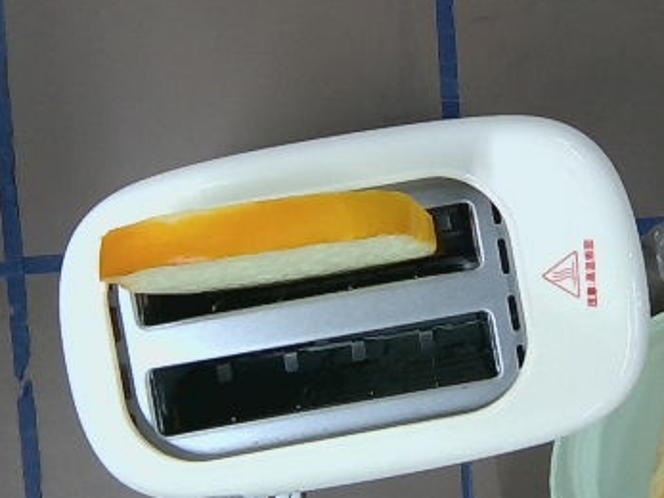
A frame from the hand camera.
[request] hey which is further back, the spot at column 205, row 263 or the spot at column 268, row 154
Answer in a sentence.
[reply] In terms of distance to the camera, between the spot at column 205, row 263 and the spot at column 268, row 154 the larger belongs to the spot at column 268, row 154.
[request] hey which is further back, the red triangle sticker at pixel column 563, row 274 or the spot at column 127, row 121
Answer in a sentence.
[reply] In terms of distance to the camera, between the red triangle sticker at pixel column 563, row 274 and the spot at column 127, row 121 the larger belongs to the spot at column 127, row 121.
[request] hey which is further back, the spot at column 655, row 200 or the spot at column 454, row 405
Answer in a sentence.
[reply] In terms of distance to the camera, between the spot at column 655, row 200 and the spot at column 454, row 405 the larger belongs to the spot at column 655, row 200.
